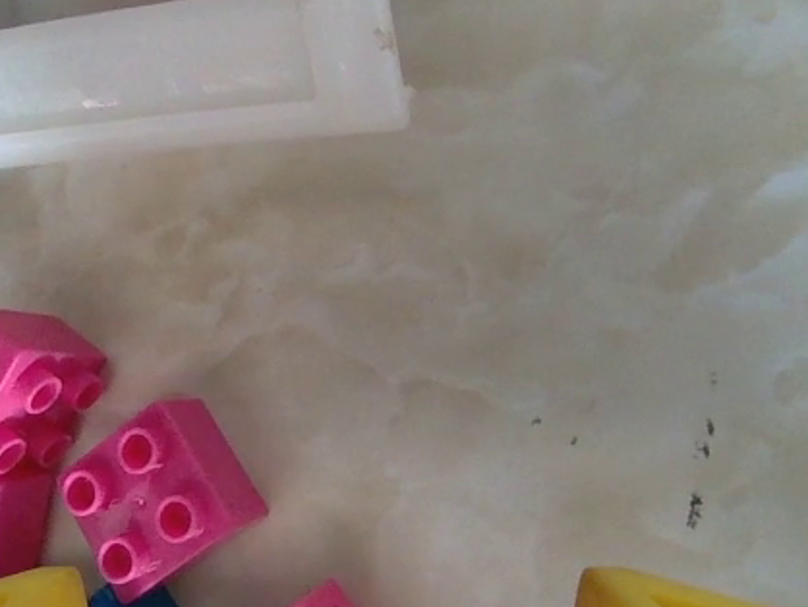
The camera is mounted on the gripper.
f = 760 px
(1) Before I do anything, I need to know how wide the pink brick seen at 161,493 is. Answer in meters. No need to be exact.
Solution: 0.04
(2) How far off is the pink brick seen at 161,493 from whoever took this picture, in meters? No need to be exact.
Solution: 0.16
